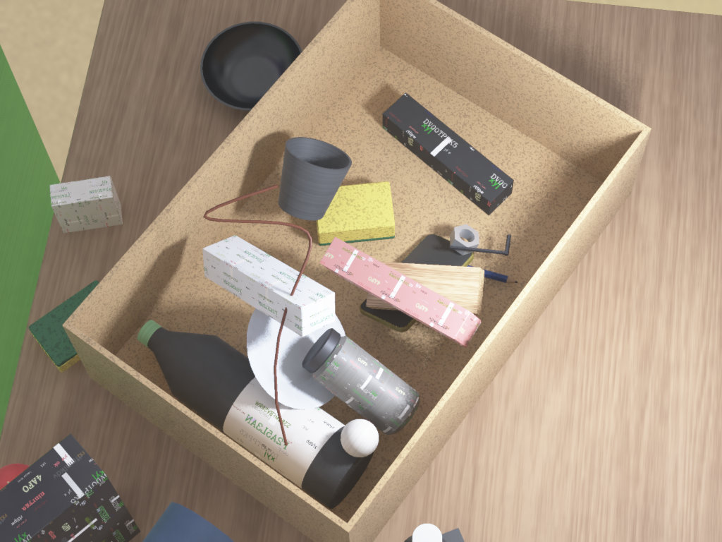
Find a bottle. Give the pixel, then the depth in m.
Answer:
(254, 412), 1.696 m

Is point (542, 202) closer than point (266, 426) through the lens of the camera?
No

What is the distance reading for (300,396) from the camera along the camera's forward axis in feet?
5.61

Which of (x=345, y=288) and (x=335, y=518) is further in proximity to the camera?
(x=345, y=288)

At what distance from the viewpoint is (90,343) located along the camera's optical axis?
164.7 centimetres

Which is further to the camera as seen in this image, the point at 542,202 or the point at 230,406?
the point at 542,202

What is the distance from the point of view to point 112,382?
5.702 ft

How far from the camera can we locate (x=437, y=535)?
4.884 ft

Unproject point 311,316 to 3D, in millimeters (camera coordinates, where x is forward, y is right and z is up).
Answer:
(1627, -54, -50)

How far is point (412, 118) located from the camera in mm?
1907

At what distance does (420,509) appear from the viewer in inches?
68.34

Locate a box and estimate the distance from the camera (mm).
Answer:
[86,204], 1833 mm

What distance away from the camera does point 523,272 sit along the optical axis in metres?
1.86

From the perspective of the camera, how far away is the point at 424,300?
1.68 m

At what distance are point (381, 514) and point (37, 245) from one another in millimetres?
1217

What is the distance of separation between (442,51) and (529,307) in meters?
0.38

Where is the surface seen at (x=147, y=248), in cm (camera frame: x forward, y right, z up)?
(171.9, -24.8, 2.7)

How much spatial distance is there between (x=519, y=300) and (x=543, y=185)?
11.47 inches

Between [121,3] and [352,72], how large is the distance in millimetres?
343
